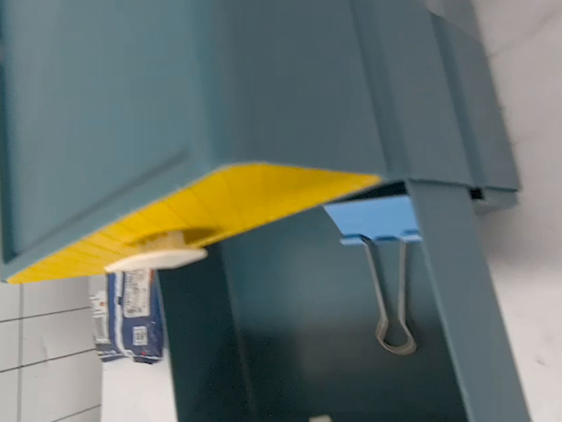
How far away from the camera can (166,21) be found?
124 mm

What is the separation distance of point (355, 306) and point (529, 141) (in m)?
0.136

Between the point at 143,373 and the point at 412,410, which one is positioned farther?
the point at 143,373

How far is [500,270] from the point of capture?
0.903 ft

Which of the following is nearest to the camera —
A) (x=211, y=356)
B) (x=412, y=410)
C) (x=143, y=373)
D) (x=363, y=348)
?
(x=412, y=410)

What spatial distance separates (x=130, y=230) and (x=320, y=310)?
0.471 feet

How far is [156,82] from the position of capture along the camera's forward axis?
0.128 metres

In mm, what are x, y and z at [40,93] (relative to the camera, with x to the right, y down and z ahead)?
(-106, -48, 198)

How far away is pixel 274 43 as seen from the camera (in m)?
0.126

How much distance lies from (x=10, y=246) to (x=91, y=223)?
93 millimetres

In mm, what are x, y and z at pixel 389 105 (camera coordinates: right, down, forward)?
(40, -36, 165)

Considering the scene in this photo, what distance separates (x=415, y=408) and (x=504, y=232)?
11.3 centimetres

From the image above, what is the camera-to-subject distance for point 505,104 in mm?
274

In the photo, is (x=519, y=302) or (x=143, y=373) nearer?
(x=519, y=302)

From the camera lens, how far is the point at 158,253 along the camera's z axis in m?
0.176

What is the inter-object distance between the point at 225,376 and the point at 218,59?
235 millimetres

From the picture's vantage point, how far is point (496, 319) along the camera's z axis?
19.0 centimetres

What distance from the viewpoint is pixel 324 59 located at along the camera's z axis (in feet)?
0.465

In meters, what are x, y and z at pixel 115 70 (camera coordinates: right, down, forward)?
(-0.054, -0.043, 0.147)

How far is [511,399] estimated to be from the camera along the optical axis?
7.07 inches

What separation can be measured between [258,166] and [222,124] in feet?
0.042

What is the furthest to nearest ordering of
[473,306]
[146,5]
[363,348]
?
[363,348], [473,306], [146,5]

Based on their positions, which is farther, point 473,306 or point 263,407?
point 263,407
